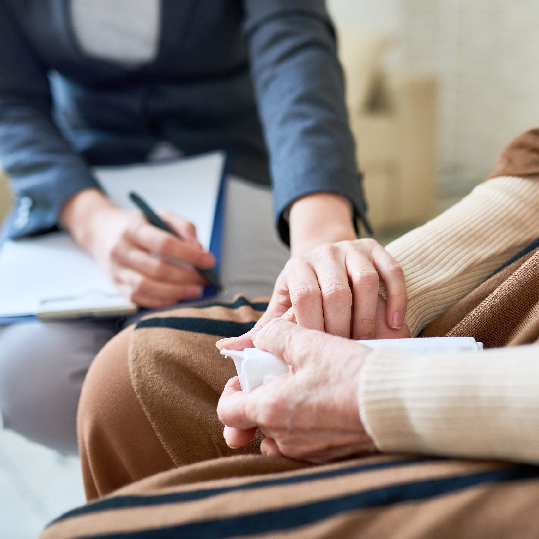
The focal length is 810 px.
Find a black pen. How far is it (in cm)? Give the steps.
Position in the image: (168, 229)
Endpoints: (130, 192), (224, 291)
Size in pixels = √((224 - 130)² + (291 - 192)²) = 137 px
Actual size ≈ 13.1 cm
Depth = focal length · actual size / size in pixels = 810 · 13.1 / 137 = 77.5 cm
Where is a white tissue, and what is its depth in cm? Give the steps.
Position in the image: (275, 367)
Endpoints: (236, 369), (482, 343)
Size in pixels = √((482 - 236)² + (369 - 343)²) = 247 px
Actual size ≈ 15.9 cm
Depth = focal length · actual size / size in pixels = 810 · 15.9 / 247 = 52.1 cm
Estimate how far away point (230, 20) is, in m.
0.922
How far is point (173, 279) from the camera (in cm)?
74.3
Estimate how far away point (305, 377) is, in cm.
49.1
